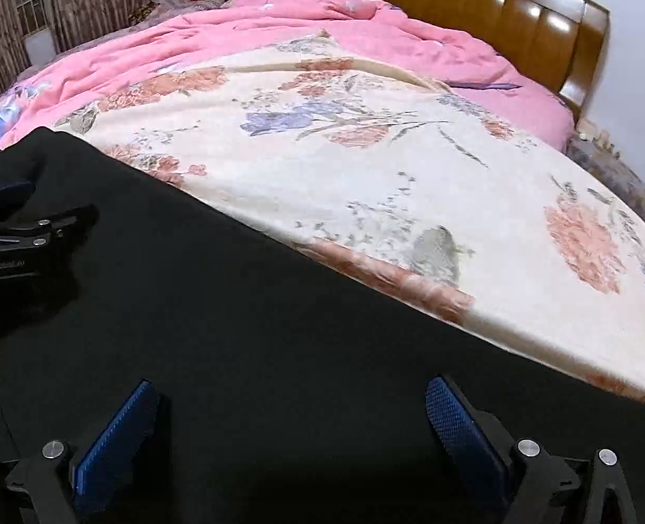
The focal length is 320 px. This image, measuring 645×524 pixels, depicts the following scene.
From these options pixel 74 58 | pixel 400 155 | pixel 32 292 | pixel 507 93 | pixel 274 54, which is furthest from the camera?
pixel 507 93

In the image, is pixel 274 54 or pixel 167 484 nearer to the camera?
pixel 167 484

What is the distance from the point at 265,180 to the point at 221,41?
0.721 meters

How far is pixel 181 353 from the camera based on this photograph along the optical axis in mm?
123

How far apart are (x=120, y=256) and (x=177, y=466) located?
11.5 centimetres

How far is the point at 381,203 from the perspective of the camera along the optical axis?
0.203 metres

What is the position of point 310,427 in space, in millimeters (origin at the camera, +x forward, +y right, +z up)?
(108, -4, -60)

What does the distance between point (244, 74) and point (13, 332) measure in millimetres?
373

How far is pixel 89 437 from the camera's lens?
62 mm

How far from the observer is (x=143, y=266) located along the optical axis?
149 mm

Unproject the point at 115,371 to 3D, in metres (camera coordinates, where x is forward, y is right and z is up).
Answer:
(0.115, -0.090, -0.046)

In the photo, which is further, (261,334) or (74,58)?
(74,58)

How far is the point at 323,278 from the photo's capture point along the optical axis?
0.144 m

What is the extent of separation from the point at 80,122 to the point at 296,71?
27.6 centimetres

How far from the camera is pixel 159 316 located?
0.133 meters

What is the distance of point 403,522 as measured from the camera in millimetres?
83

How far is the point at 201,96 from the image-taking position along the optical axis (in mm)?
310

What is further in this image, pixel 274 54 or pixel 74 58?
pixel 74 58

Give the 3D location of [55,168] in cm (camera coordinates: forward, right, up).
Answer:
(19.3, -21.5, 8.5)

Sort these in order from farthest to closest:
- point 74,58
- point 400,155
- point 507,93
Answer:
point 507,93, point 74,58, point 400,155

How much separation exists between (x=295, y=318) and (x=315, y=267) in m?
0.026

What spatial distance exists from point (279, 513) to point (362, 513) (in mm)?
29

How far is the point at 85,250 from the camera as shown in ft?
0.505
